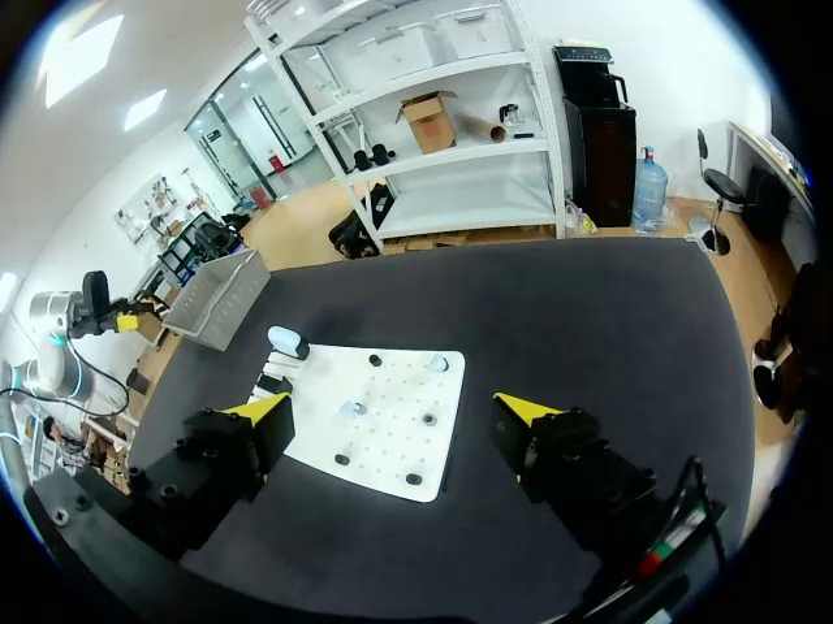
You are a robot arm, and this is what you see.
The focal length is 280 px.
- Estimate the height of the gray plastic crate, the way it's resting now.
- It's 7.8 centimetres tall.
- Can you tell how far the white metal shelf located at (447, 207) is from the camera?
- 163.1 centimetres, roughly.
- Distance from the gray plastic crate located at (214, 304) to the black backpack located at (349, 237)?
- Looks like 141.4 centimetres.
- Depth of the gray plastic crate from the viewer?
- Estimated at 45.1 centimetres.
